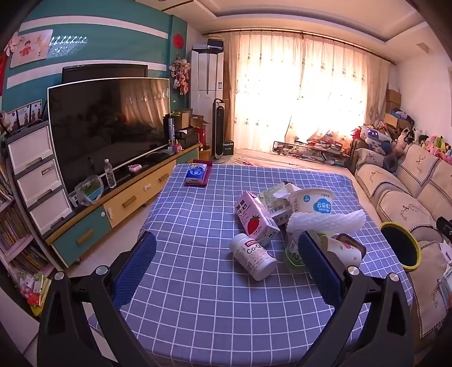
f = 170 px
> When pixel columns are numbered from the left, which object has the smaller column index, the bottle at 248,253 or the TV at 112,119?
the TV
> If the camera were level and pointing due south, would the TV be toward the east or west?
east
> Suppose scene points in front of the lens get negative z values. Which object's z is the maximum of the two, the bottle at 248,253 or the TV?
the bottle
